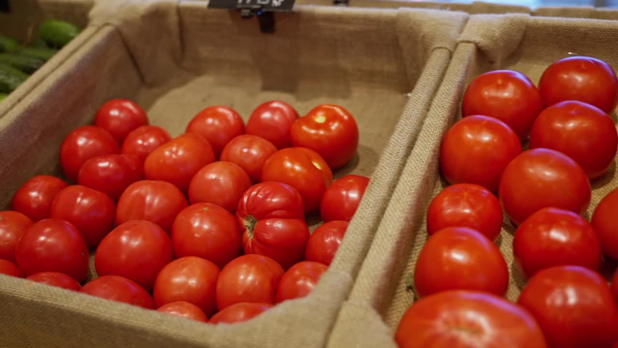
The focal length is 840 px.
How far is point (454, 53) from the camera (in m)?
0.941
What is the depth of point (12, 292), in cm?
72.9
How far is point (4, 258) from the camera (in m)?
0.874
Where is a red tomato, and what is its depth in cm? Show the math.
Position in the image: (542, 184)
Opposite edges: (499, 188), (587, 181)
Apparent size = sqrt((587 - 499)^2 + (188 - 181)^2) = 88 px
Physical size ≈ 7.8 cm
Depth = focal length * physical size / apparent size = 840 * 7.8 / 88 = 74.5 cm
